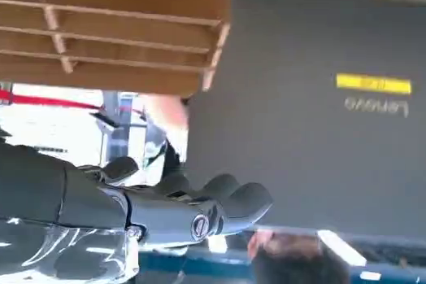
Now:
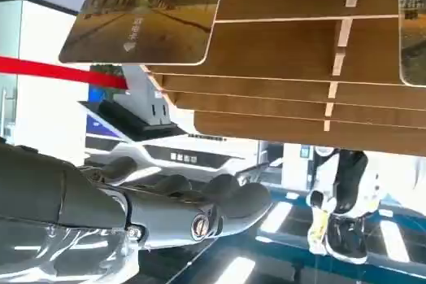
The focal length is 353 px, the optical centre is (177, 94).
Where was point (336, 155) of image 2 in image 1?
[161, 155]
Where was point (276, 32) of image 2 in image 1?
out of view
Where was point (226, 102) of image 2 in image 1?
out of view
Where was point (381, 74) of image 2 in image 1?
out of view
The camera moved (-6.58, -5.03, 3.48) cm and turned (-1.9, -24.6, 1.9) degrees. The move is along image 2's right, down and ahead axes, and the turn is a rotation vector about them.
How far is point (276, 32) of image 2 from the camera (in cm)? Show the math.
Same point in image 1: out of view, so can't triangulate
Depth by eye ≈ 18.9 cm
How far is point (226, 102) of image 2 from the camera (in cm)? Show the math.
Same point in image 1: out of view, so can't triangulate
Depth by eye ≈ 24.2 cm
